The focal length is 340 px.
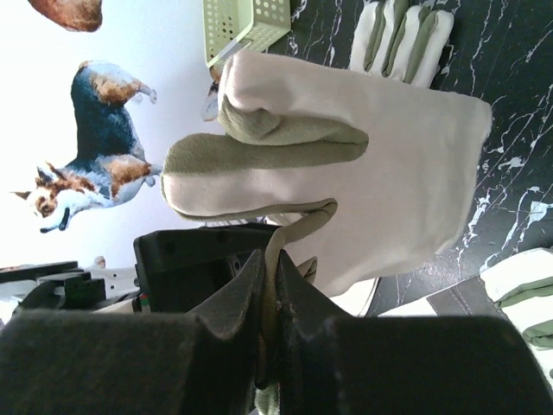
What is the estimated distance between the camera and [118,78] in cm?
73.2

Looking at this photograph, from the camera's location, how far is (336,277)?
192mm

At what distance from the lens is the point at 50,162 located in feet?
2.385

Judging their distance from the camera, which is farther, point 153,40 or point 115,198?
point 115,198

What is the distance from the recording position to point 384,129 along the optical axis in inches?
6.41

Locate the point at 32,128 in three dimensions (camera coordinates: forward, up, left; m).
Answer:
(0.685, 0.170, 0.501)

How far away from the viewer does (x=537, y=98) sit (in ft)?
0.977

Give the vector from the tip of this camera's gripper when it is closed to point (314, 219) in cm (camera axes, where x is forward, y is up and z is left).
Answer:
(1.2, 1.6, -2.0)

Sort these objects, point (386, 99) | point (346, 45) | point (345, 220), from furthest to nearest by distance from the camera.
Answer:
1. point (346, 45)
2. point (345, 220)
3. point (386, 99)

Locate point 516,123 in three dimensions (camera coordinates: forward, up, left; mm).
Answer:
(312, 82, -223)

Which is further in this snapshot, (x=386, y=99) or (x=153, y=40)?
(x=153, y=40)

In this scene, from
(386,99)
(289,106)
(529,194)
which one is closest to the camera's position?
(289,106)

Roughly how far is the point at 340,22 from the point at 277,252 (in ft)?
1.551

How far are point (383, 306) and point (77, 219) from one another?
71.9 cm

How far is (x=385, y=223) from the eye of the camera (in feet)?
0.644

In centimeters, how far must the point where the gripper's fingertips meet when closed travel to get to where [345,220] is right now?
5.1

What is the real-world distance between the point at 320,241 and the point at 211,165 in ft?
0.260

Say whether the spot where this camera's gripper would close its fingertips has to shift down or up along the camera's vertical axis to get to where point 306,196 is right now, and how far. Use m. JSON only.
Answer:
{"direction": "up", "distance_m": 0.026}

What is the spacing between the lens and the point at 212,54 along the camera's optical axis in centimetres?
72.0

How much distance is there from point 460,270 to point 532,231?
8.2cm

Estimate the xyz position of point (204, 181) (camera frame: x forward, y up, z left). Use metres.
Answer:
(0.121, 0.010, 0.026)

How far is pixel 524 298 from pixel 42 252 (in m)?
0.918

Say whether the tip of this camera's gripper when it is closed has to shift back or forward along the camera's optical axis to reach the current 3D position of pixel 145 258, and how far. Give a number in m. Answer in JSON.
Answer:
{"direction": "forward", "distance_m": 0.030}

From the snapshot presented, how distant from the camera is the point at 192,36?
0.778 m

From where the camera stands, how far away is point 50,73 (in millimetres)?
664

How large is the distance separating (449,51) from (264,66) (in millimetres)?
338

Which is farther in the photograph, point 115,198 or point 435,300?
point 115,198
